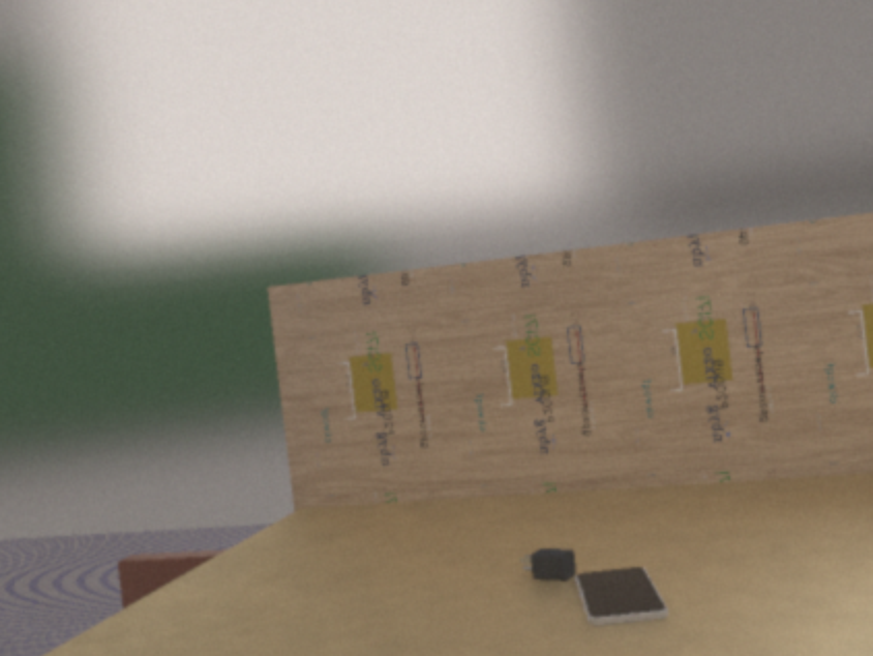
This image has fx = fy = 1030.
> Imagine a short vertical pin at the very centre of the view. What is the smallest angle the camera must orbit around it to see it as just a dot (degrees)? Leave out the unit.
88
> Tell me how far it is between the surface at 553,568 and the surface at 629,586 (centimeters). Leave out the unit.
10.4
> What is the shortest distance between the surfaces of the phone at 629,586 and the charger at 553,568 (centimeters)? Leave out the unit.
1.1
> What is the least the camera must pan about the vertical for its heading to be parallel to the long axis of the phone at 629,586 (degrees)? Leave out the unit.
3
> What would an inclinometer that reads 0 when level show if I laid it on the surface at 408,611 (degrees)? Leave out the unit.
0
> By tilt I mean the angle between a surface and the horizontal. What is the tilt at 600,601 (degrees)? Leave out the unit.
0
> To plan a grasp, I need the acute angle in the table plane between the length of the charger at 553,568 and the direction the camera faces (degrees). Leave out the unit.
58
